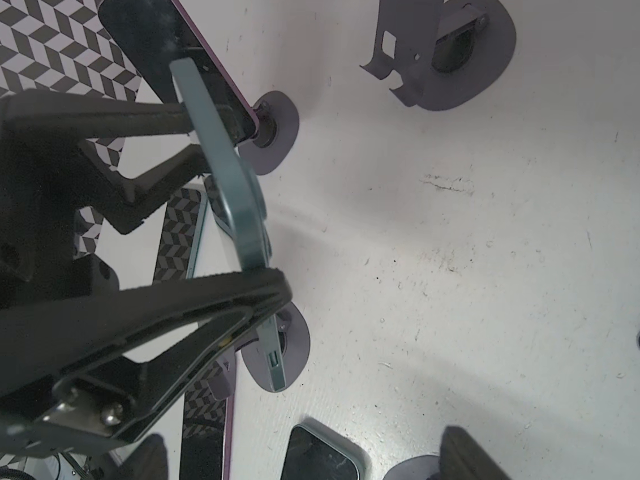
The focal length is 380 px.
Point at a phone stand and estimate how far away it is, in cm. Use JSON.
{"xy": [449, 48], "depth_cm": 29.1}
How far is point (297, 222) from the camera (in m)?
0.365
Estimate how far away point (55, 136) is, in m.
0.137
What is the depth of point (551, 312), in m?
0.239
